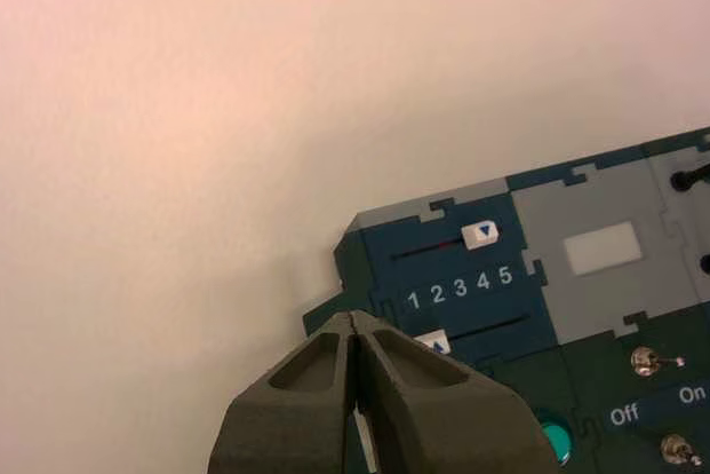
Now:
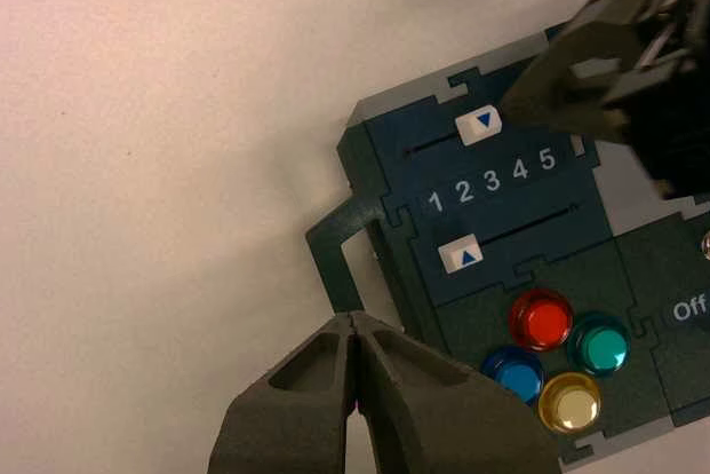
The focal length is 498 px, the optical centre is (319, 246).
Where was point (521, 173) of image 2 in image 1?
[484, 284]
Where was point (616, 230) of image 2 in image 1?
[561, 340]
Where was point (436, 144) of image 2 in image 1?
[419, 253]
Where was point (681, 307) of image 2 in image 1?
[617, 413]
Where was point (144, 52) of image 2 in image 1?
[182, 157]
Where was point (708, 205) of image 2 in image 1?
[634, 326]
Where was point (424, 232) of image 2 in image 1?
[403, 324]
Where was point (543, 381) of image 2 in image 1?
hidden
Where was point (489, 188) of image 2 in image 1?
[458, 293]
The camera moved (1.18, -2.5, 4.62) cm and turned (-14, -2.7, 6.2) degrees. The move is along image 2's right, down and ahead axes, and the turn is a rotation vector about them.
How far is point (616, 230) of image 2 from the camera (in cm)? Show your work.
In image 1: (561, 340)
Lens distortion: small
Corrected for the turn = (561, 340) rotated by (14, 2.7, -6.2) degrees = (591, 190)
Disparity in y = 190 − 230 = -40 px
Pixels from centre = 190 − 246 = -56 px
Depth = (focal length × move down − pixels from centre × move ahead) ÷ disparity = (498 × (-2.5) − (-56) × 4.62) ÷ (-40) = (-1245 − (-258.72)) ÷ (-40) = -986.28 ÷ (-40) = 24.7 cm
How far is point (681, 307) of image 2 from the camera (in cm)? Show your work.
In image 1: (617, 413)
Lens distortion: small
Corrected for the turn = (617, 413) rotated by (14, 2.7, -6.2) degrees = (646, 255)
Disparity in y = 255 − 307 = -52 px
Pixels from centre = 255 − 246 = 9 px
Depth = (focal length × move down − pixels from centre × move ahead) ÷ disparity = (498 × (-2.5) − 9 × 4.62) ÷ (-52) = (-1245 − 41.58) ÷ (-52) = -1286.58 ÷ (-52) = 24.7 cm
